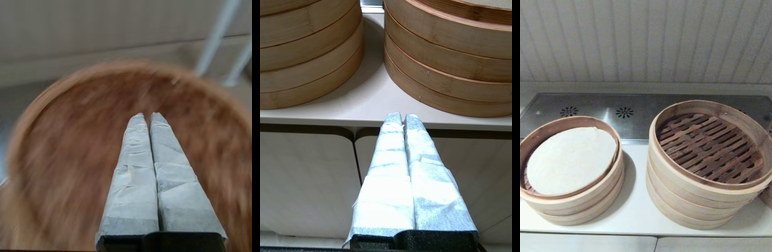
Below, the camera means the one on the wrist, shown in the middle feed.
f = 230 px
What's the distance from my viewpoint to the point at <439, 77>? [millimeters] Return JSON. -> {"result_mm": 287}
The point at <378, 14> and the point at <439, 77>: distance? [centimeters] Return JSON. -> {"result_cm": 28.1}
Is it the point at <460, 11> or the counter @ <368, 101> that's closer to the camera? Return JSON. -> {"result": "point at <460, 11>"}
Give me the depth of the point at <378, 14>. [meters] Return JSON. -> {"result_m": 0.488}
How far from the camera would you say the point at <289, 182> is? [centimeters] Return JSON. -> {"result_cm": 54.3}
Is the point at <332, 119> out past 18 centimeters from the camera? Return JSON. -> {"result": true}
